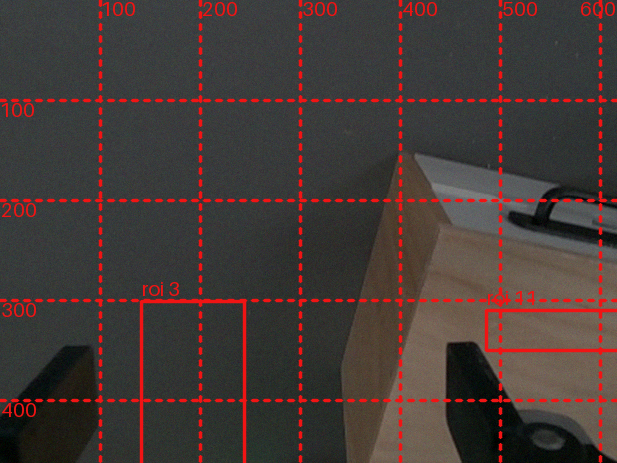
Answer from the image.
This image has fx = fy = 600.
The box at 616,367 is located 36.0 cm from the end effector's fingertips.
